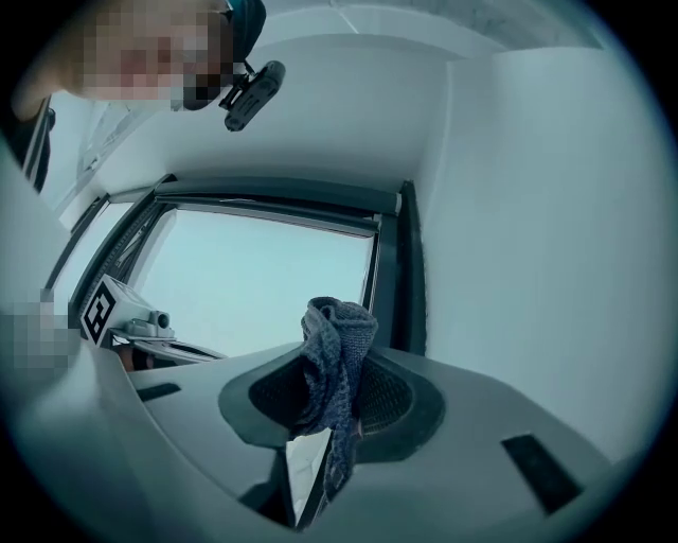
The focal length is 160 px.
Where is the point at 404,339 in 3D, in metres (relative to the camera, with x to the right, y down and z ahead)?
(0.079, 0.086, 0.175)

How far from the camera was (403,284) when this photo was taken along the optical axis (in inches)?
8.72

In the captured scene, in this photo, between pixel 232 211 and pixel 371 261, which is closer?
pixel 371 261

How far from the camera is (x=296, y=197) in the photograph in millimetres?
315

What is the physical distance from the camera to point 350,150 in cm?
31.3

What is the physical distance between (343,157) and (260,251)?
1.020 ft

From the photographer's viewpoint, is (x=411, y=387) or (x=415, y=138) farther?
(x=415, y=138)

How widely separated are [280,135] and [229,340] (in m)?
0.49

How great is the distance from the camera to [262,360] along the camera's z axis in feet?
0.23

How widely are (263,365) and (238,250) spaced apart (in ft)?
1.35

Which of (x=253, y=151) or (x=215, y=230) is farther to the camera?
(x=215, y=230)

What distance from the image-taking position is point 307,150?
0.33m

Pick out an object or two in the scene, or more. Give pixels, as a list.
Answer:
- cloth (337, 343)

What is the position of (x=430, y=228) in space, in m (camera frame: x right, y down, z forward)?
(0.135, -0.058, 0.212)

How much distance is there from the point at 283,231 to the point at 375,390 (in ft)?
1.35

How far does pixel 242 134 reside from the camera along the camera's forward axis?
306mm

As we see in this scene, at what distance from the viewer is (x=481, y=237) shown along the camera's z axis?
0.347 ft

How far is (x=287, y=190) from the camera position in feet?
1.03
